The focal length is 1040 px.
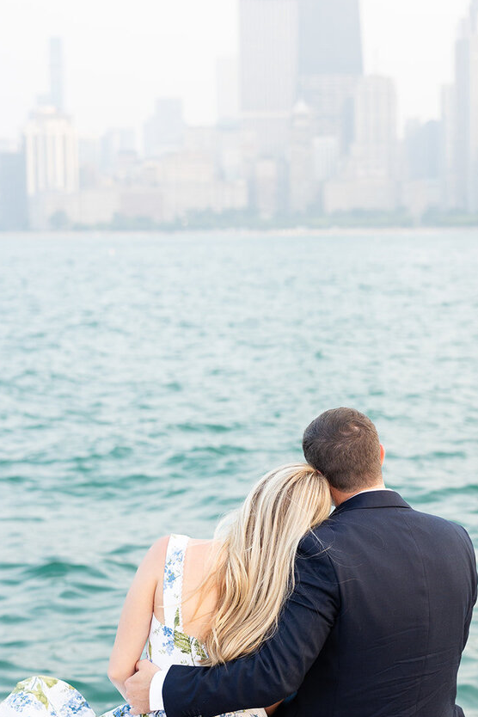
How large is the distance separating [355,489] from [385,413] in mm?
11292

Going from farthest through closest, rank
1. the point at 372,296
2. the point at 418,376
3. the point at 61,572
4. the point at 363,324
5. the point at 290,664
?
the point at 372,296 → the point at 363,324 → the point at 418,376 → the point at 61,572 → the point at 290,664

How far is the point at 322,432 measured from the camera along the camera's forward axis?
2462 mm

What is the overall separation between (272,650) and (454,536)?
51 centimetres

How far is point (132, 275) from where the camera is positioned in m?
59.5

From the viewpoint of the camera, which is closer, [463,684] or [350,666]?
[350,666]

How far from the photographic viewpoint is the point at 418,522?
245 centimetres

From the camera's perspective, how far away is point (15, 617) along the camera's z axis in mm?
6138

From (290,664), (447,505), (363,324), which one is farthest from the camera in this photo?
(363,324)

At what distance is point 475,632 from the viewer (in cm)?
561

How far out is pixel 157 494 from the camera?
924 cm

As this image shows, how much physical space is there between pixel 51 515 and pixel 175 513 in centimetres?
101

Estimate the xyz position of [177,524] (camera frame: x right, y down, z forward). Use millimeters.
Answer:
(-478, 1299, 8163)

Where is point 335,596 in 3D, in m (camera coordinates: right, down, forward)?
(0.22, 0.54, 2.38)

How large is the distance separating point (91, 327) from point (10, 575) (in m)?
22.0

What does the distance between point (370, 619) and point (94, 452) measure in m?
8.99

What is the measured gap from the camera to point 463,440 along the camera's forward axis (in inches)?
443

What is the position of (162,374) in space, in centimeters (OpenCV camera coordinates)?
(-137, 28, 1864)

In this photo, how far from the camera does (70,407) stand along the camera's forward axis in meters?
14.7

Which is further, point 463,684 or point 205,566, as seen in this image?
point 463,684

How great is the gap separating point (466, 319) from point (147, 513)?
20637 millimetres

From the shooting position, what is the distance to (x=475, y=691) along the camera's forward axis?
4.89m

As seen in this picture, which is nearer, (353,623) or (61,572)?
(353,623)
